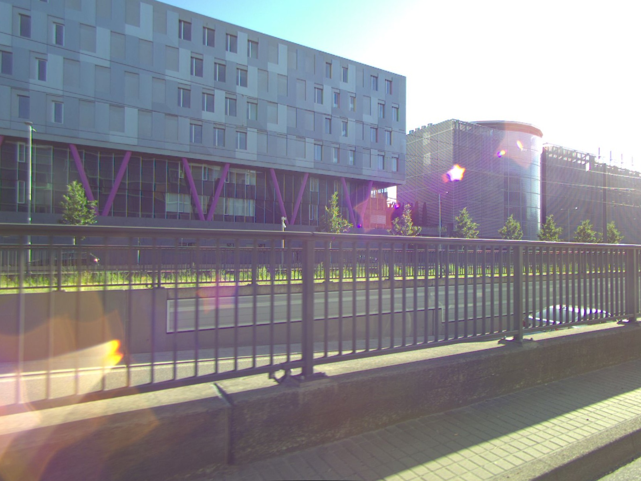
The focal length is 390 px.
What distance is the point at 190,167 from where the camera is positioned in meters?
51.0

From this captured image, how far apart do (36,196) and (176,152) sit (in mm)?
15177

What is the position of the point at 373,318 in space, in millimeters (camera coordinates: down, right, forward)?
(2432, 1712, 12878)

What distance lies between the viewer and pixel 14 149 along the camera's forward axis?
3741cm

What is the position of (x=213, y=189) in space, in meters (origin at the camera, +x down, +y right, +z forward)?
(-5.78, -12.68, 46.69)

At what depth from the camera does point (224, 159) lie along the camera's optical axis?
47057 mm

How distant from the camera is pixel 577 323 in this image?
499 centimetres

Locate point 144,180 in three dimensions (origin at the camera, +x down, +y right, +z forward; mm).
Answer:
(-6374, -19466, 43431)

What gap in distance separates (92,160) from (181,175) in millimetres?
8970

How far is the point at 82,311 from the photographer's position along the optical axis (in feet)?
28.6

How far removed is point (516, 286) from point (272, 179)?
47778mm

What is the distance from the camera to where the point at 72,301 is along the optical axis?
8607 millimetres

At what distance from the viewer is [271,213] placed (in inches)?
2036

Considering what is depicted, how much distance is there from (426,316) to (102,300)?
10.2 meters

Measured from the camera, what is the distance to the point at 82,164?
40522mm

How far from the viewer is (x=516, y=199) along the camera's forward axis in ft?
244

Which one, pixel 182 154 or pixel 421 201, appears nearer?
pixel 182 154

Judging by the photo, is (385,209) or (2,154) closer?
(2,154)

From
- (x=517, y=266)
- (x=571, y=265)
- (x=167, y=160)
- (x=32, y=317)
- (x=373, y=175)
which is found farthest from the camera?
(x=373, y=175)

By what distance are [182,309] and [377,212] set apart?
53.7 metres

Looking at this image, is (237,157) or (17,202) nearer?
(17,202)

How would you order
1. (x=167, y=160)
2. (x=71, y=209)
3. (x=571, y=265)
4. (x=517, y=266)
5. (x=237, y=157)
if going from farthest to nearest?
1. (x=237, y=157)
2. (x=167, y=160)
3. (x=71, y=209)
4. (x=571, y=265)
5. (x=517, y=266)

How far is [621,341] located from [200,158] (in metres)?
46.5
